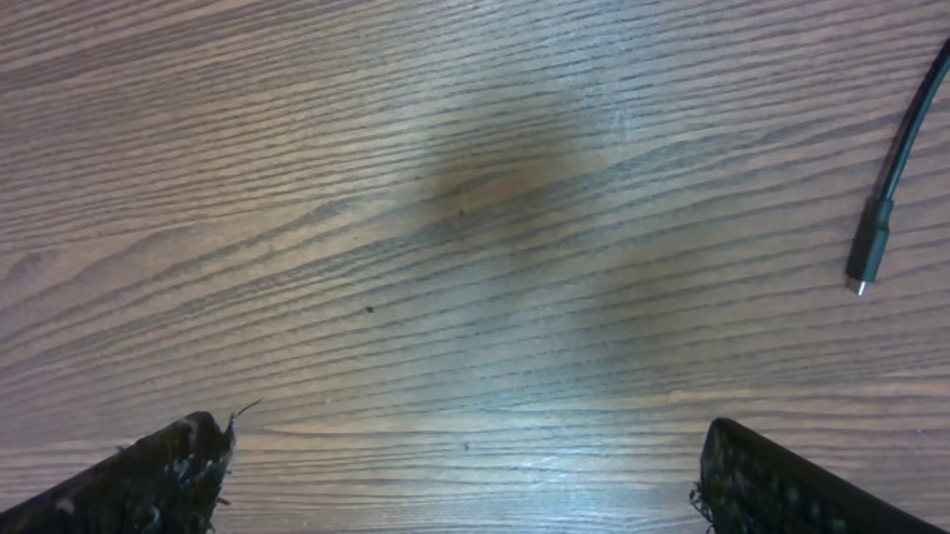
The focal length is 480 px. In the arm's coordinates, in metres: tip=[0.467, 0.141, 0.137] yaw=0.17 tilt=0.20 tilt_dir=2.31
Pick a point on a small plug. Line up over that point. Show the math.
Small plug: at (872, 244)
Where the gripper would land: (504, 262)
Offset right in the picture ≈ 0.155 m
Offset up in the picture ≈ 0.016 m
Picture right, in the arm's axes = (cos(yaw), sin(yaw)) = (cos(0.17), sin(0.17)) = (0.986, 0.169)
Picture up, in the arm's axes = (-sin(yaw), cos(yaw)) = (-0.169, 0.986)
Move = offset right × picture right + offset up × picture up = 0.155 × (0.986, 0.169) + 0.016 × (-0.169, 0.986) = (0.150, 0.042) m
New position = tip + move = (0.467, 0.141) + (0.150, 0.042) = (0.617, 0.183) m
Distance to move = √(0.150² + 0.042²) = 0.156 m
Lined up already (within 0.02 m)? 0.156 ≥ 0.02, so no
